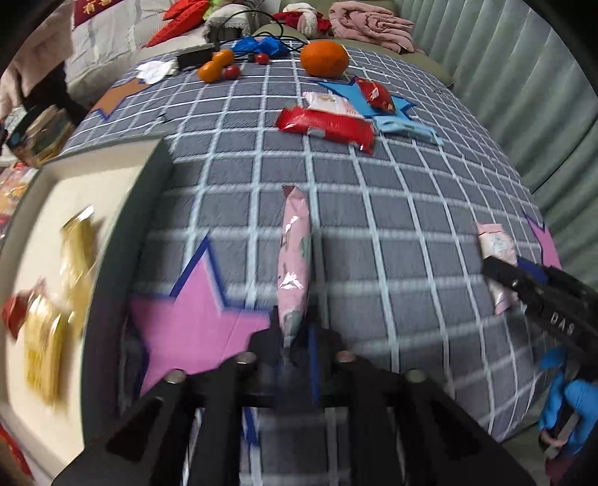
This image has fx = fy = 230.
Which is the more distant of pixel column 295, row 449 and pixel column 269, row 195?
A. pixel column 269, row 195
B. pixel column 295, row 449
A
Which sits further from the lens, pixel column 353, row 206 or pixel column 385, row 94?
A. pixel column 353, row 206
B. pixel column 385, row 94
B
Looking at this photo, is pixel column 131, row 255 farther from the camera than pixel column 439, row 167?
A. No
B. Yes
A
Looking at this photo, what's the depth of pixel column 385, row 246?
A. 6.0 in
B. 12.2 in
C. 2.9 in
A
